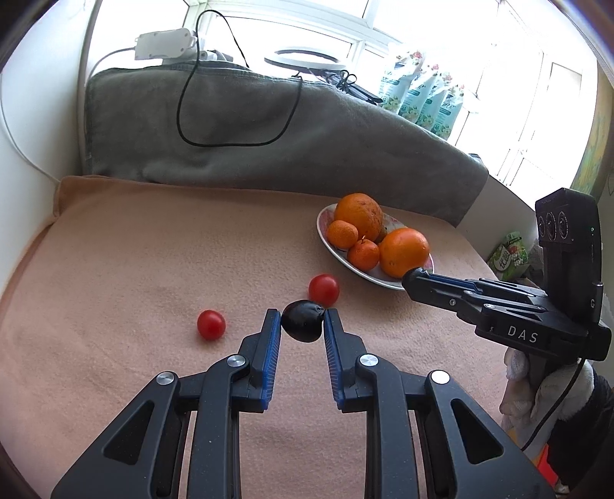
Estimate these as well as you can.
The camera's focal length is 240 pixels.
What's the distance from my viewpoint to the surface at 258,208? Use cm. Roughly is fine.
34 cm
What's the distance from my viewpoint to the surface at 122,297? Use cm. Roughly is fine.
17 cm
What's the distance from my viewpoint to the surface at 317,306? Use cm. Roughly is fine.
12 cm
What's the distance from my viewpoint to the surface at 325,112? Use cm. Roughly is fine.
29 cm
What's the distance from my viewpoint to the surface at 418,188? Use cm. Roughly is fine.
43 cm
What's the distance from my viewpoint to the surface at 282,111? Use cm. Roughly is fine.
28 cm
